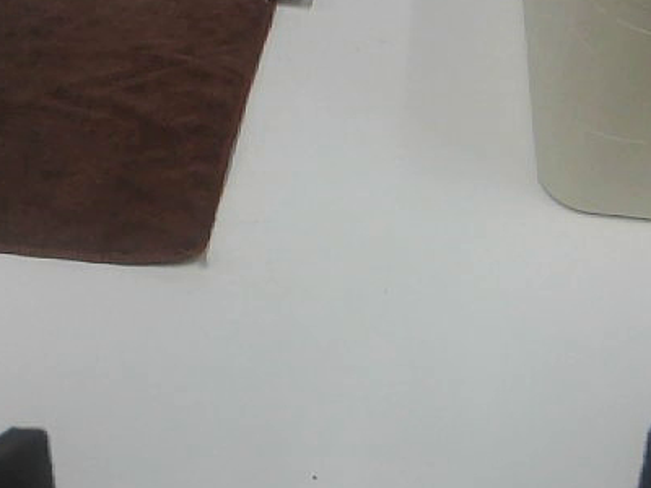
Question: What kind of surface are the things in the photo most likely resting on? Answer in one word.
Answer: Table

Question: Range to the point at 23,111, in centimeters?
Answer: approximately 53 centimetres

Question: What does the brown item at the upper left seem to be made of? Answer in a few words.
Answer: Soft fabric

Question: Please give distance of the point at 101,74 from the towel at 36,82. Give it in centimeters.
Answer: approximately 4 centimetres

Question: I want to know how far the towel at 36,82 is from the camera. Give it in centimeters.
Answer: approximately 55 centimetres

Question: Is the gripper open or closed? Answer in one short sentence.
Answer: The gripper is open.

